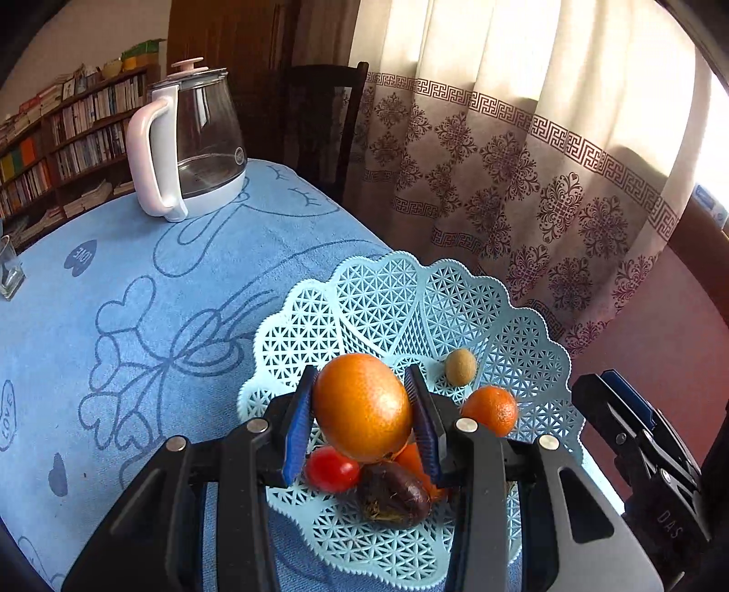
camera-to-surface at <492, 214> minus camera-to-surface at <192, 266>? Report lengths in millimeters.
414mm

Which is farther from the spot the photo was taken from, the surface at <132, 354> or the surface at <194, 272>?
The surface at <194, 272>

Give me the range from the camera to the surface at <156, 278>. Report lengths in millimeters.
220mm

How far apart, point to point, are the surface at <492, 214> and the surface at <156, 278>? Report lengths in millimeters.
721mm

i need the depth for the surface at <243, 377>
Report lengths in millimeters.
178mm

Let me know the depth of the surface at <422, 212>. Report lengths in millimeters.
863mm

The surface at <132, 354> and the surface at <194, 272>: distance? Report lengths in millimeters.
100mm

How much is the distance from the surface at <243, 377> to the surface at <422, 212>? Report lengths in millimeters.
812mm

